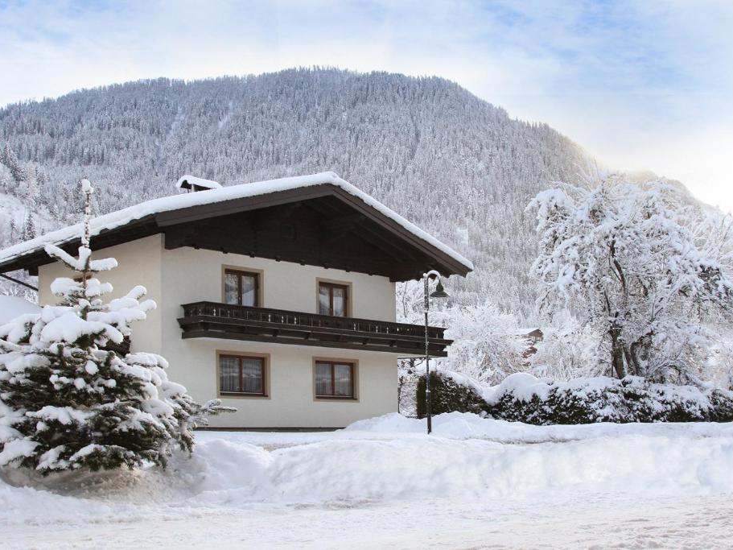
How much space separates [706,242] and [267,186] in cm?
1872

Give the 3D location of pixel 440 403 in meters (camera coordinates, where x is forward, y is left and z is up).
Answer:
(29.44, -2.42, -4.21)

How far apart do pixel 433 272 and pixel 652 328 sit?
30.1ft

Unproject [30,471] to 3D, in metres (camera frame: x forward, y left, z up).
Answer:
(12.74, 4.73, -2.77)

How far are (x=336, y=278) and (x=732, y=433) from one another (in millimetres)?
12434

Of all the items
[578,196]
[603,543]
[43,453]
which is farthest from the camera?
[578,196]

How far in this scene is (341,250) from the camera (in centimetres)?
2840

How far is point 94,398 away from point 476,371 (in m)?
51.2

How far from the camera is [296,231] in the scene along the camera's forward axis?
27.1m

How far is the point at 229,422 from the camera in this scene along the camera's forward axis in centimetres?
2419

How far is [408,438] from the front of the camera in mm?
19808

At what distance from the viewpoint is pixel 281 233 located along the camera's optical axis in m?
26.6

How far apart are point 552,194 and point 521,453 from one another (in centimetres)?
1980

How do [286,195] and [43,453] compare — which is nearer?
[43,453]

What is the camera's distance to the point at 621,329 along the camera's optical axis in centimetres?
3175

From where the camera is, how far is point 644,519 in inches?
386

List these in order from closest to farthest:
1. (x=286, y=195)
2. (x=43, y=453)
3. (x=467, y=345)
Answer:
1. (x=43, y=453)
2. (x=286, y=195)
3. (x=467, y=345)

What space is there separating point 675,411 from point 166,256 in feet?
55.7

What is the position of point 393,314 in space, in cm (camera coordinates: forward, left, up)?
(2985, -91, -131)

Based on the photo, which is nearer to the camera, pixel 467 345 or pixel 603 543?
pixel 603 543

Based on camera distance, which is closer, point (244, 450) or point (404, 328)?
point (244, 450)

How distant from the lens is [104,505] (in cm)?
1188

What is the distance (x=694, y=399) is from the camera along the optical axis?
96.6 ft
